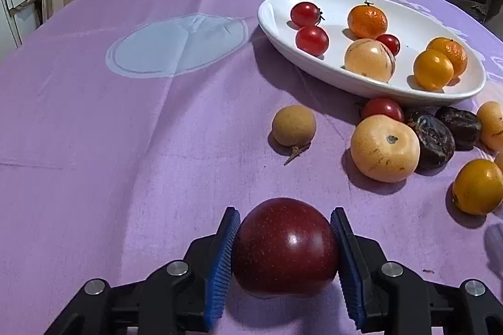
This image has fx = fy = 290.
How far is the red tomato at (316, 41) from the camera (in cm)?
26.4
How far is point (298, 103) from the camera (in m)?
0.230
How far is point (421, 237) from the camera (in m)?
0.152
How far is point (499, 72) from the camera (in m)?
0.347
